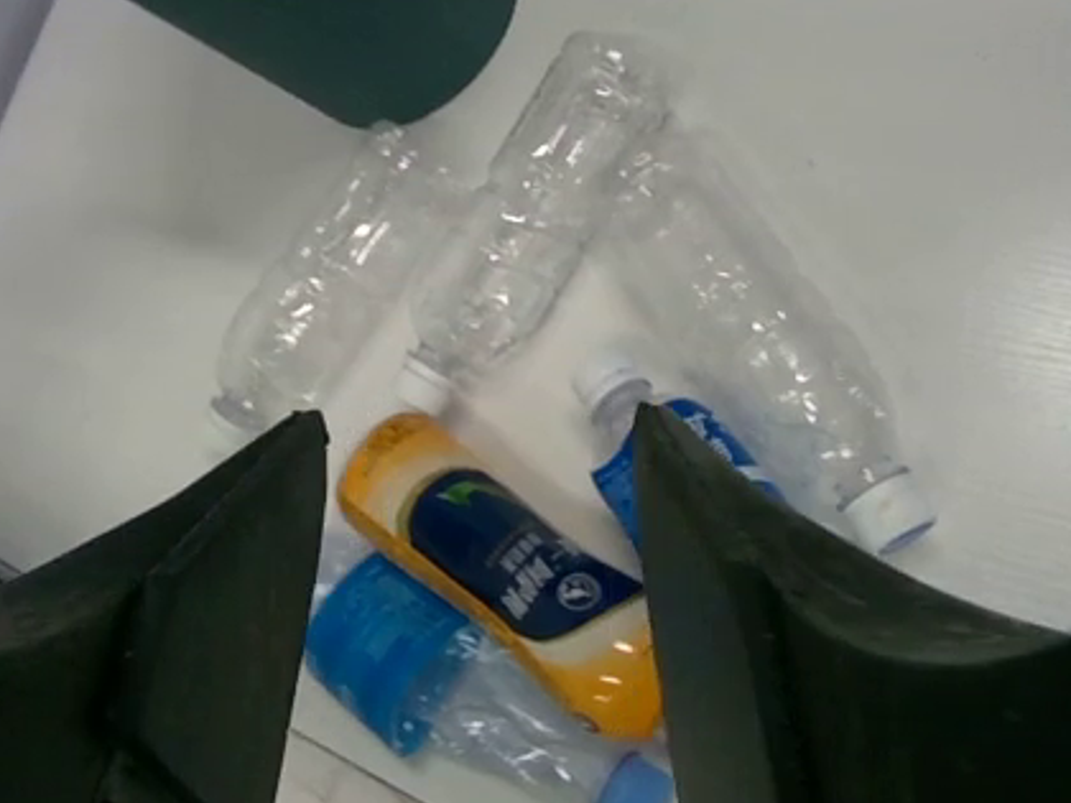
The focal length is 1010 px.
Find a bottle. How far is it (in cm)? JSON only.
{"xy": [422, 498], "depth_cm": 46.2}
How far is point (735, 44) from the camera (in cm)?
52.6
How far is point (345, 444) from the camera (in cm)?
56.6
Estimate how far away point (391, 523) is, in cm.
46.5
